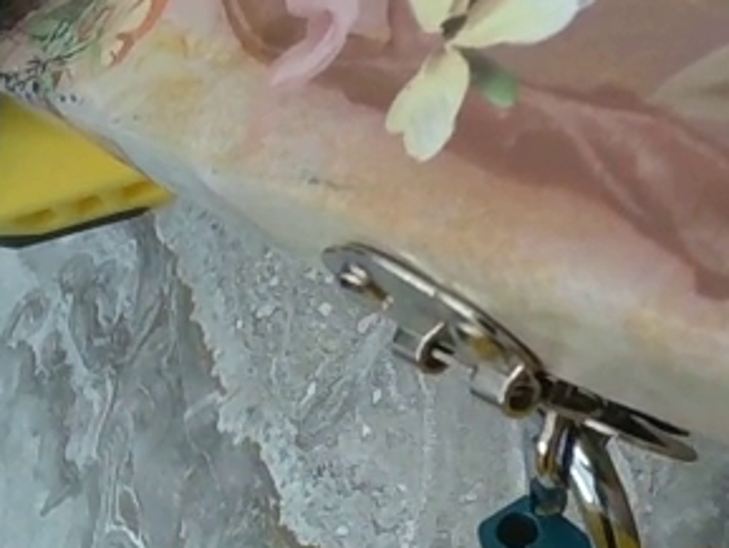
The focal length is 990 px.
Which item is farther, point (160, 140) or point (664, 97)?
point (160, 140)

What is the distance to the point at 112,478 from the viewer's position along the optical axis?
0.254 meters

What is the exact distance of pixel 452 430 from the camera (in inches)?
6.90

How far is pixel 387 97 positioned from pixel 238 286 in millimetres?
182

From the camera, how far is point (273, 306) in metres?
0.235

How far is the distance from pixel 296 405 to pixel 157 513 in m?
0.046

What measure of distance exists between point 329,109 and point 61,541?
20.9 centimetres

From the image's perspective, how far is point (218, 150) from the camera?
91 mm

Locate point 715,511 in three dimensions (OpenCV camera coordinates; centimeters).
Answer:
(4.8, 3.3, 13.1)

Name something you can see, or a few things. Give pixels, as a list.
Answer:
- metal hasp (467, 347)

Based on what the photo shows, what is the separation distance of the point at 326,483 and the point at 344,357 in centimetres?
2.7

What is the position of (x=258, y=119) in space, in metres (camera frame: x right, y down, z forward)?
(-0.009, -0.013, 0.087)

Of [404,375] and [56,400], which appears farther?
[56,400]

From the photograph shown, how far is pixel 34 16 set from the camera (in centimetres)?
14.9

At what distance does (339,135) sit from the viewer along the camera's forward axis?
0.076 metres

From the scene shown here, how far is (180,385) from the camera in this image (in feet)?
0.822

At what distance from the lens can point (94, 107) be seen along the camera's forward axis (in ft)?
0.388

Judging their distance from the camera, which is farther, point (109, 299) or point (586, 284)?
point (109, 299)
